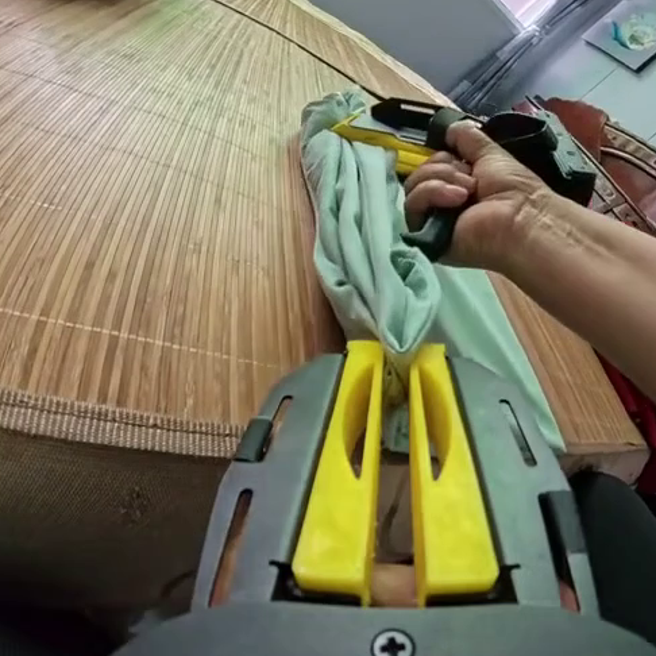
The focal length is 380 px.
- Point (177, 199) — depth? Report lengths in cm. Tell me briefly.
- The distance between the lens and point (177, 199) is 26.3 cm.
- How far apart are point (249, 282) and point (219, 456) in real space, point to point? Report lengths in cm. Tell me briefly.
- Measured in 3D, the distance from point (249, 282) to point (219, 456) is 12.1 cm.
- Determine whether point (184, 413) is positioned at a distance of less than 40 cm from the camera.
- yes
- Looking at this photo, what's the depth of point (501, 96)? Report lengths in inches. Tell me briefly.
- In this image, the depth of point (501, 96) is roughly 98.2 in.
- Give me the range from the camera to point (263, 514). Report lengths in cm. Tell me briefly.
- The estimated depth of point (263, 514) from the camera is 7.1 cm.
